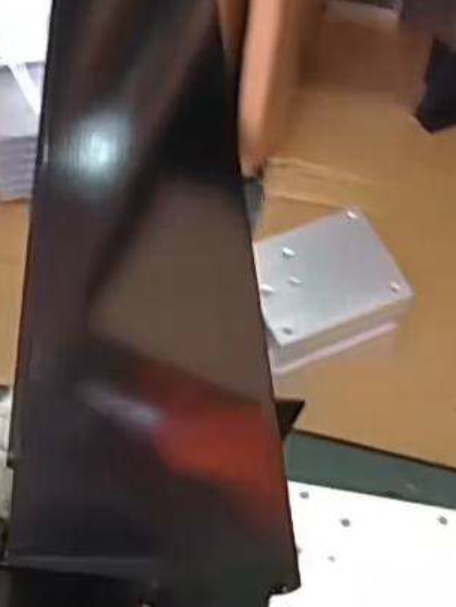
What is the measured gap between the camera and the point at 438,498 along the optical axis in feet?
1.340

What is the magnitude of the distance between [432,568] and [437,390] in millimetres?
123

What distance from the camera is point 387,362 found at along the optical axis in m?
0.439

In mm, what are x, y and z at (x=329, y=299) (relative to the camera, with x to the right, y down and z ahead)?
(47, -2, 386)

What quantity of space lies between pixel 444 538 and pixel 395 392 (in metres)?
0.112

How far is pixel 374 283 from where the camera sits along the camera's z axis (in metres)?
0.390

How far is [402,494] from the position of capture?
0.409 m

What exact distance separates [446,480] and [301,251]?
13.3cm

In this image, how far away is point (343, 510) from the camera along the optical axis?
1.109 ft

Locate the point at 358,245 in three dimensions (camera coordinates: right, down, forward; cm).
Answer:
(6.3, -2.8, 40.0)

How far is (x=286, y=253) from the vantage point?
397mm

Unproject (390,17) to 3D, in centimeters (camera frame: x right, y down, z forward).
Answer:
(11.6, -20.3, 58.2)

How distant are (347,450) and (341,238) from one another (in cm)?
10.7

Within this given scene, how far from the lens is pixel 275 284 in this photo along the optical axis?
1.276 ft

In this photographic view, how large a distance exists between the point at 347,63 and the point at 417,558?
0.339 meters

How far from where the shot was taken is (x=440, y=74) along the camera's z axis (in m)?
0.499

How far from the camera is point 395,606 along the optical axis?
32.0 centimetres
